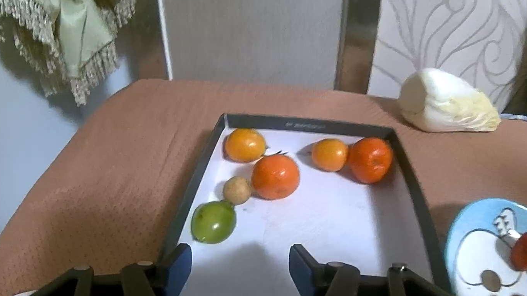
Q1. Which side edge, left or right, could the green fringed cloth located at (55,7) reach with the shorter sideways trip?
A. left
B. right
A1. A

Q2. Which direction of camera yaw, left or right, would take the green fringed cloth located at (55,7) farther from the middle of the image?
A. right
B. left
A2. A

